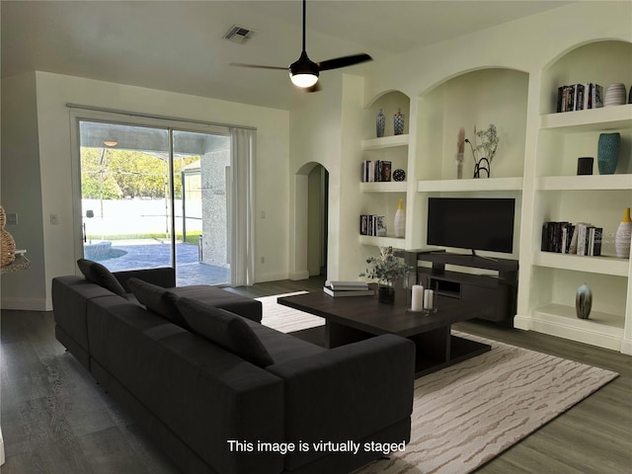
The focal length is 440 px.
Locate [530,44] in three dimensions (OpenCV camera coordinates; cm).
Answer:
(212, -189, 436)

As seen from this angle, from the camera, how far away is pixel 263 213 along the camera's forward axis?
23.2ft

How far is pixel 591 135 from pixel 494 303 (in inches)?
77.0

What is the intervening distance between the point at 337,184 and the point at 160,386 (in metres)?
4.49

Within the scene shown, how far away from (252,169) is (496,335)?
4195 millimetres

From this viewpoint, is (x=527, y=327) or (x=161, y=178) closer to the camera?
(x=527, y=327)

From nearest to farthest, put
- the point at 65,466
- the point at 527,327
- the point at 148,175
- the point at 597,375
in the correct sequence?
the point at 65,466 → the point at 597,375 → the point at 527,327 → the point at 148,175

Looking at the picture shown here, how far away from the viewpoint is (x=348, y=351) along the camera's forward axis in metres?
2.06

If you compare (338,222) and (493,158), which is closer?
(493,158)

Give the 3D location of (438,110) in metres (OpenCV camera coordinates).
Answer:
(1.59, -1.64, 5.72)

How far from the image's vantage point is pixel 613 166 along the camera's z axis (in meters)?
4.08

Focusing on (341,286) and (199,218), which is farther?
(199,218)

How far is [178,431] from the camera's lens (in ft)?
6.45

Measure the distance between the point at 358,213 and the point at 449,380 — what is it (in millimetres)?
3458

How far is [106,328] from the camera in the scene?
2.66 metres

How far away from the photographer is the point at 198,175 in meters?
6.48

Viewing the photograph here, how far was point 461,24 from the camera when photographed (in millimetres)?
4621

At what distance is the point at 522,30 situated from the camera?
14.5 feet

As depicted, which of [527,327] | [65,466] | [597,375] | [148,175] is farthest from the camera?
[148,175]

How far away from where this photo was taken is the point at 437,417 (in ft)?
8.93

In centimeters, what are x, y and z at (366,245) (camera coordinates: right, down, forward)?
(76, 12, 658)

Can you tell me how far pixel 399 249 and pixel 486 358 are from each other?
2.31 meters

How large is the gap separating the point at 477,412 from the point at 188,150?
5.11 m
